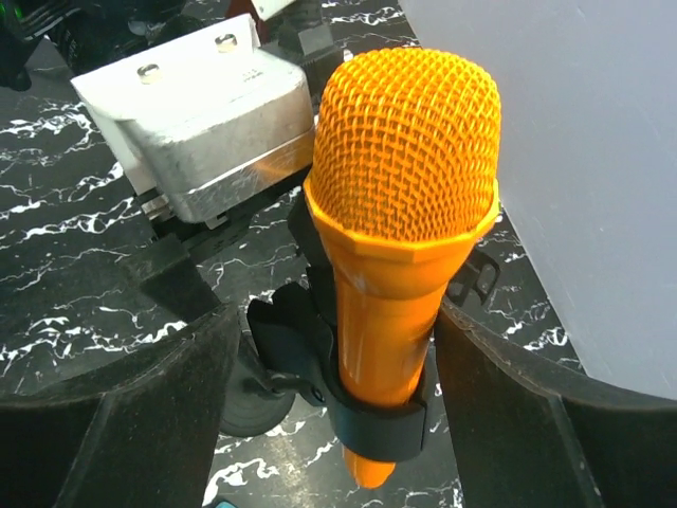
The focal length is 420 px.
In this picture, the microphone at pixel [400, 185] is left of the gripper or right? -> Right.
